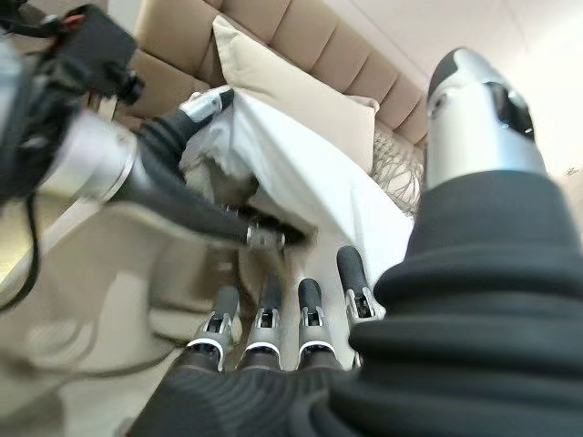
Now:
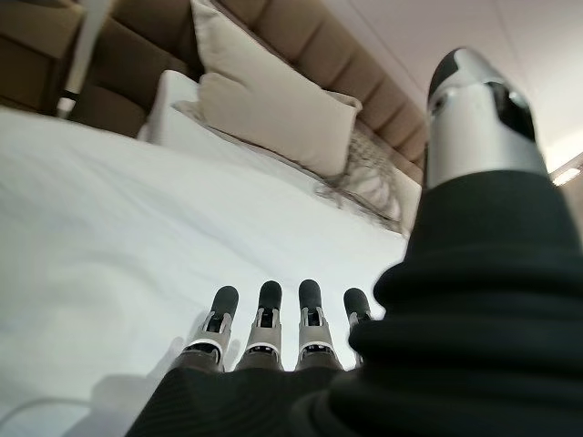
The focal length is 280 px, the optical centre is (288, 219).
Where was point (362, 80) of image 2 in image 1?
[377, 81]
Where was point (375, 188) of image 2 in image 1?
[406, 185]
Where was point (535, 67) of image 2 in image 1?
[544, 50]
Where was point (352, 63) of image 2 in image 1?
[366, 66]
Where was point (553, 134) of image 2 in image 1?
[570, 114]
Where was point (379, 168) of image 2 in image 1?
[407, 164]
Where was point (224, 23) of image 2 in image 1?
[245, 41]
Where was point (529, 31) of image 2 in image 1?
[535, 15]
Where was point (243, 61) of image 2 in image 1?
[266, 74]
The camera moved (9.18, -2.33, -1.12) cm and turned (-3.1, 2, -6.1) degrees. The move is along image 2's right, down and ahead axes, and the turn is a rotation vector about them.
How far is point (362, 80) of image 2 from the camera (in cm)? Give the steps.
In image 1: (377, 81)
Lens distortion: small
With the camera's turn undone = (377, 81) rotated by (3.1, -2, 6.1) degrees = (384, 73)
Disparity in x = 384 − 362 = 22 px
Pixels from centre = 384 − 288 = 96 px
Depth = (focal length × move right − pixels from centre × move ahead) / disparity = (280 × 9.18 − 96 × (-1.12)) / 22 = (2570.4 − (-107.52)) / 22 = 2677.92 / 22 = 121.7 cm
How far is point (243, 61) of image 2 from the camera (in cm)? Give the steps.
In image 1: (266, 74)
Lens distortion: small
With the camera's turn undone = (266, 74) rotated by (3.1, -2, 6.1) degrees = (272, 52)
Disparity in x = 272 − 243 = 29 px
Pixels from centre = 272 − 288 = -16 px
Depth = (focal length × move right − pixels from centre × move ahead) / disparity = (280 × 9.18 − (-16) × (-1.12)) / 29 = (2570.4 − 17.92) / 29 = 2552.48 / 29 = 88.0 cm
